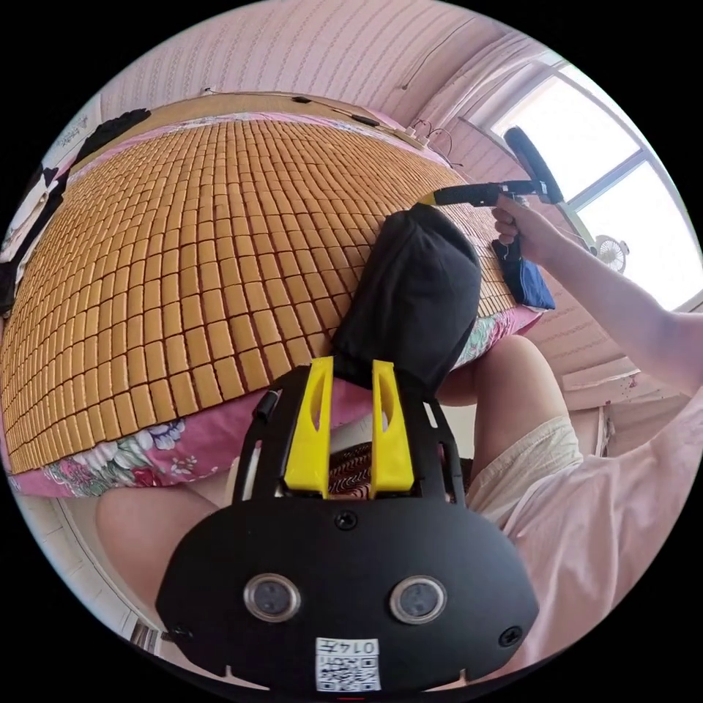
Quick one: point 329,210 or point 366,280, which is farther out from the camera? point 329,210
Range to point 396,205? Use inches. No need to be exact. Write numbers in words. fifteen inches
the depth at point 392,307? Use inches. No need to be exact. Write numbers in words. ten inches
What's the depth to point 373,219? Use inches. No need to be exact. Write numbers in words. thirteen inches
